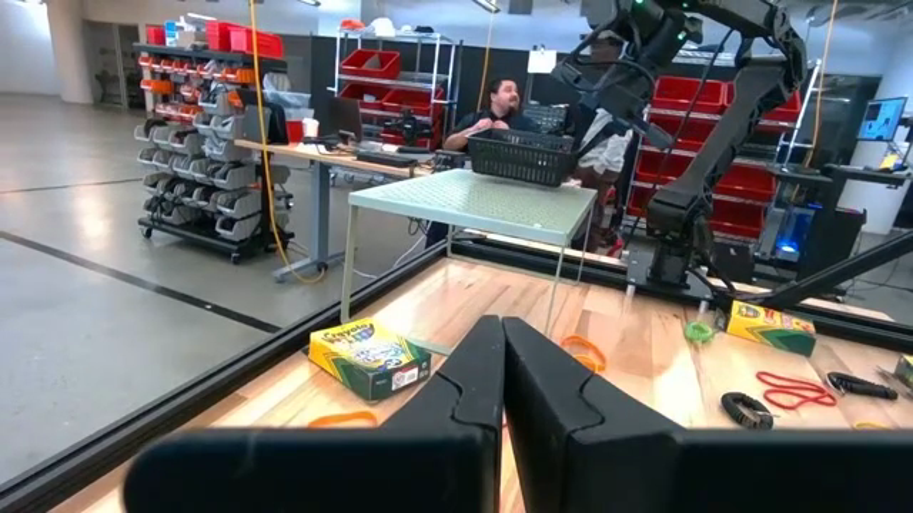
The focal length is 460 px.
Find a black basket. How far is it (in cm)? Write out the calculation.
Pixel: (531, 157)
Edge pixels: (469, 148), (575, 164)
Span in the image = √((575 − 469)² + (164 − 148)²) = 107 px
Actual span ≈ 14.8 cm
Distance = focal length × actual span / span in the image = 460 × 14.8 / 107 = 63.6 cm
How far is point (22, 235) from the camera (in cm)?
288.8
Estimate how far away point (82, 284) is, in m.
2.355
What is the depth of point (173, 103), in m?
2.880
